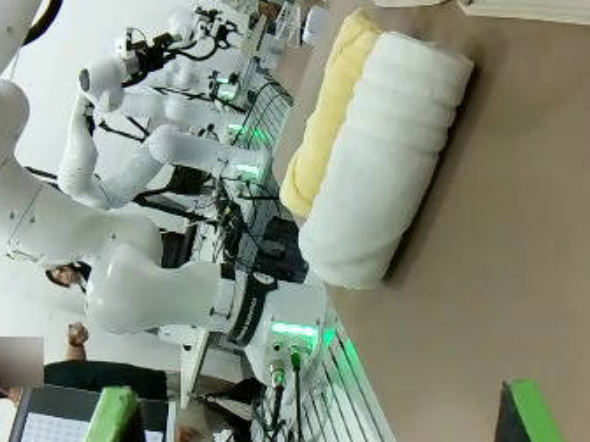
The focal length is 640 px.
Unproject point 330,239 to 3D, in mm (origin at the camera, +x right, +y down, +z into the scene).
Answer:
(28, 15, 505)

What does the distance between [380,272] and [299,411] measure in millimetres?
578

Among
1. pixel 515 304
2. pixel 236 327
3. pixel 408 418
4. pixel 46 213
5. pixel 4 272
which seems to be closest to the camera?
pixel 515 304

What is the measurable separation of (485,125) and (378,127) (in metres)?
0.082

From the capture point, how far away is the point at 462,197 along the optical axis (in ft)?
1.502

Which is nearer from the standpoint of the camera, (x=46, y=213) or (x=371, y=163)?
(x=371, y=163)

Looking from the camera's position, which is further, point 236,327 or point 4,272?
point 4,272

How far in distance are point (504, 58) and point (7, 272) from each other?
502.6 cm

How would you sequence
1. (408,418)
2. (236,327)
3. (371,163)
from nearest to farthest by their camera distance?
1. (408,418)
2. (371,163)
3. (236,327)

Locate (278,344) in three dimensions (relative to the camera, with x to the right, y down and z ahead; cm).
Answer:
(-2.9, 20.4, 104.1)

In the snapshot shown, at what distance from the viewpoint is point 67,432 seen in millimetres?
1277

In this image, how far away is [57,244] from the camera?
0.932 metres

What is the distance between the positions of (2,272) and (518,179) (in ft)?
16.550

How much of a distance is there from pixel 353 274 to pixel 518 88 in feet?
0.649

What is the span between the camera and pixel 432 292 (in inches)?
18.10

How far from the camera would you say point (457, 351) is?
0.401 meters

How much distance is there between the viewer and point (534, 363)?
1.060 feet

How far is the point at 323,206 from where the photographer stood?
0.514 m

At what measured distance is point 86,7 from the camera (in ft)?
14.783

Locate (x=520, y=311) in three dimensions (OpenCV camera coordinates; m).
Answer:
(0.130, 0.052, 0.349)

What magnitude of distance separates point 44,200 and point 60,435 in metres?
0.628

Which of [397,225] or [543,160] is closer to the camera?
[543,160]

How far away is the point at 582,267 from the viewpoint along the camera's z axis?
30.9 cm
